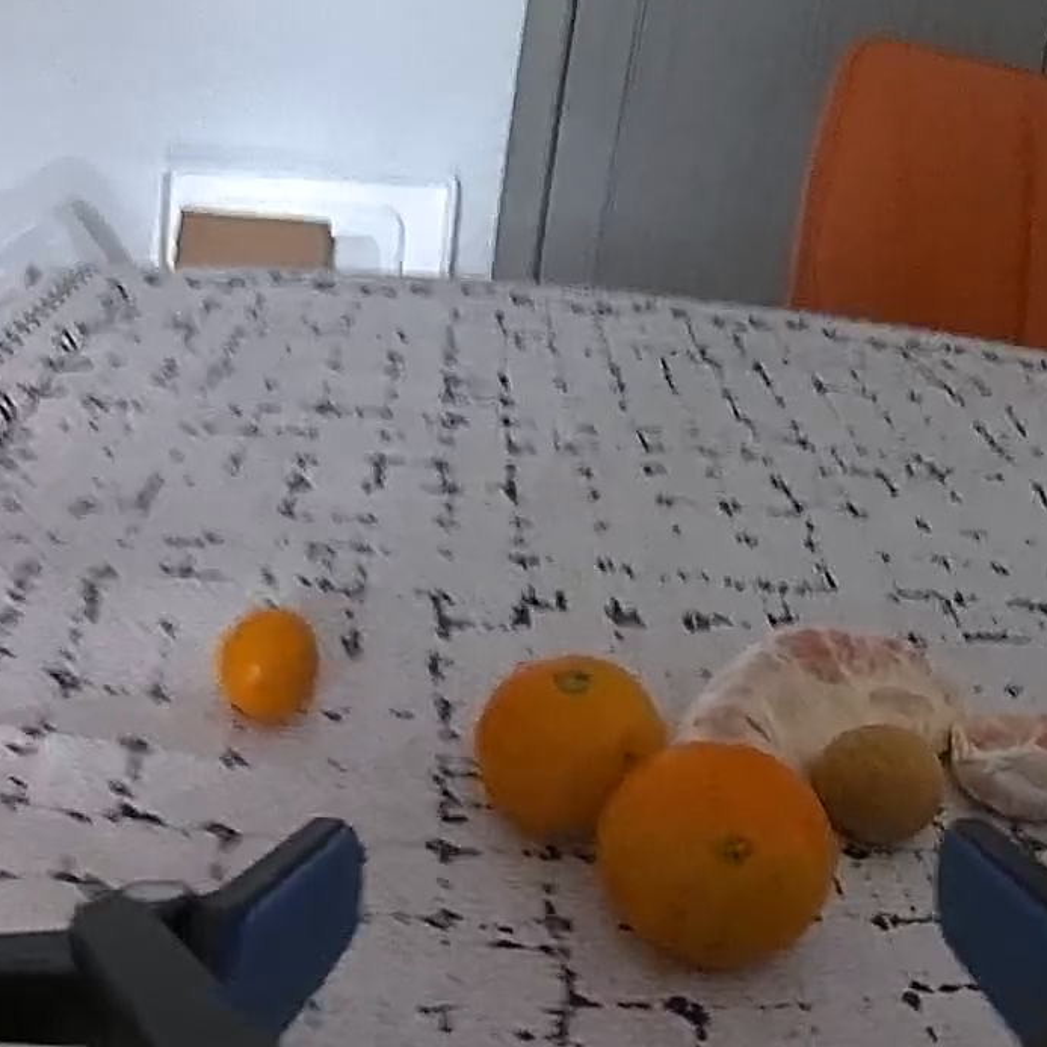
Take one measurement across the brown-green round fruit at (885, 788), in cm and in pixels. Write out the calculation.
True span: about 2.7 cm
Edge pixels: (841, 734), (920, 832)
Apparent span = sqrt((920 - 841)^2 + (832 - 734)^2) = 126 px
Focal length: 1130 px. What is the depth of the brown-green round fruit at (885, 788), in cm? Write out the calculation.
Depth = focal length * true span / apparent span = 1130 * 2.7 / 126 = 24.2 cm
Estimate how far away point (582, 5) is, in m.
1.542
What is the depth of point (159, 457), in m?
0.334
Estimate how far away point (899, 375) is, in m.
0.499
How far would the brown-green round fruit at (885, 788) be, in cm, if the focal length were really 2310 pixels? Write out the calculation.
Depth = focal length * true span / apparent span = 2310 * 2.7 / 126 = 49.5 cm
